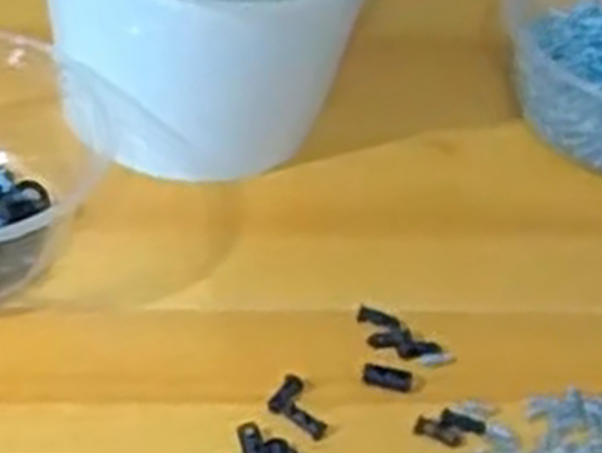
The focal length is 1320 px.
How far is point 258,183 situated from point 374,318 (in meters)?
0.086

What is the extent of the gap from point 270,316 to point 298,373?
0.031 meters

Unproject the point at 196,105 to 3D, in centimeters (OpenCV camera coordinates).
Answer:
(-4.2, -4.9, 52.9)

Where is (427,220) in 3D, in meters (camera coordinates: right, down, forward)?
(0.053, -0.003, 0.565)

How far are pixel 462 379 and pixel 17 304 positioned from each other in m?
0.167

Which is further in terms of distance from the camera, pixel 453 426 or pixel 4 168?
pixel 4 168

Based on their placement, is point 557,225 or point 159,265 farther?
point 557,225

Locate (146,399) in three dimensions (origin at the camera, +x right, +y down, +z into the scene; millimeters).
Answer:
(-55, 61, 471)

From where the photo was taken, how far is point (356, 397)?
48.3 cm

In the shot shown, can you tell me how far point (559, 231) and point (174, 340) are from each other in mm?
177

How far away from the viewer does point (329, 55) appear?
54.1cm

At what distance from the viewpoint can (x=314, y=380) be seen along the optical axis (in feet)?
1.595

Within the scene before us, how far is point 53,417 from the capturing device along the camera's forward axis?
46.0cm

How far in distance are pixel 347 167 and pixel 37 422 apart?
0.640ft

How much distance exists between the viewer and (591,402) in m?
0.492

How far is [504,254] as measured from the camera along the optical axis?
0.556 meters

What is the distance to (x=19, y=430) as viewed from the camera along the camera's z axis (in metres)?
0.453

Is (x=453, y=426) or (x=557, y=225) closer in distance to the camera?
(x=453, y=426)

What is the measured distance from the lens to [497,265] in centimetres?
55.0

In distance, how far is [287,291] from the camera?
521mm

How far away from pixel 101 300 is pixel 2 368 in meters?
0.049
